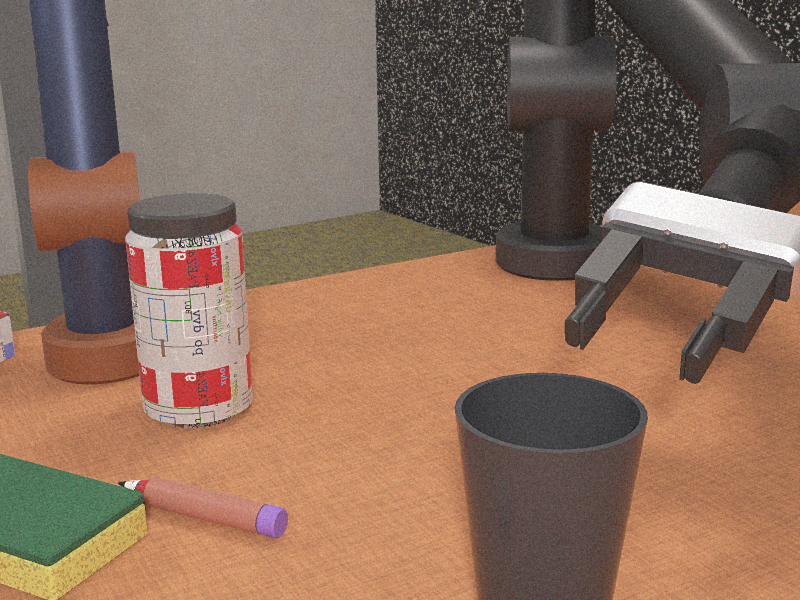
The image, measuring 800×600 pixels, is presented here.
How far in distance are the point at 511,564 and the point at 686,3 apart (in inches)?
20.27

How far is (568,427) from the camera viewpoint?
48.4 centimetres

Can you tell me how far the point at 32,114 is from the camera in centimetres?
188.7

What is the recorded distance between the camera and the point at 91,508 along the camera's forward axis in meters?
0.541

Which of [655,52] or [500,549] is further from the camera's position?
[655,52]

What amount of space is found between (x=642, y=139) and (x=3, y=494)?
3.042 metres

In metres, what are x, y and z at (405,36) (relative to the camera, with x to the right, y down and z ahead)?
(0.023, -1.119, 4.324)

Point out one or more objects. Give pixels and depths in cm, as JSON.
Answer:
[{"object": "marker", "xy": [212, 506], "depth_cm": 56.7}]

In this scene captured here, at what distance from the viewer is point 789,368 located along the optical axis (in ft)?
2.554

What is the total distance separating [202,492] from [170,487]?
21 mm

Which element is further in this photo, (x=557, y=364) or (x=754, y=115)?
(x=557, y=364)

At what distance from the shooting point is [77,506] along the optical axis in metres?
0.543

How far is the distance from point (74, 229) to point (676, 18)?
480 mm

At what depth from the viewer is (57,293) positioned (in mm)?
1999

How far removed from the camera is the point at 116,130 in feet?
2.501

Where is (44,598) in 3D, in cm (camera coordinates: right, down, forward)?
(-17.7, 14.8, 50.6)

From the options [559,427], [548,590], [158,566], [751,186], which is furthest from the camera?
[751,186]

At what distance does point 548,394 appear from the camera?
483mm
